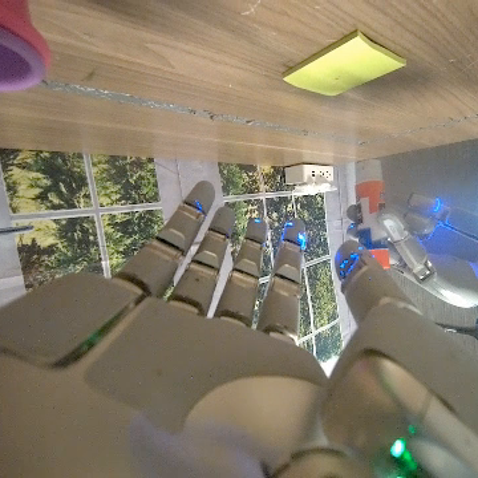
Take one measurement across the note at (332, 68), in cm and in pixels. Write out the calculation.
Real size ≈ 8.2 cm
Opposite edges: (293, 85), (383, 47)
Size in the image = √((383 − 293)² + (85 − 47)²) = 98 px
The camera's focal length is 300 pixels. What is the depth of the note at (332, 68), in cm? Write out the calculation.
Depth = focal length × real size ÷ size in the image = 300 × 8.2 ÷ 98 = 25.1 cm
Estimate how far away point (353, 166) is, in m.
0.948
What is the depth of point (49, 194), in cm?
47.2
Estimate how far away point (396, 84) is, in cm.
31.3
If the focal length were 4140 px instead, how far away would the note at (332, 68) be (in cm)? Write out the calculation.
Depth = focal length × real size ÷ size in the image = 4140 × 8.2 ÷ 98 = 346.4 cm
